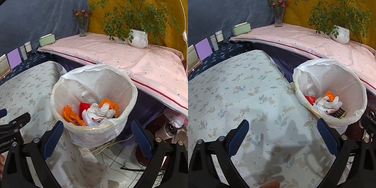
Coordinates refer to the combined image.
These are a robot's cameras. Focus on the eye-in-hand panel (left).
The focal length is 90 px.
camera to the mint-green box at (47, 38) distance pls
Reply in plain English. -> The mint-green box at (47, 38) sits about 757 millimeters away.
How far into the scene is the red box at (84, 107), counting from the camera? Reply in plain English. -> I'd estimate 373 millimeters.
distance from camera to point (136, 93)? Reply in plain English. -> Estimated at 209 millimeters.
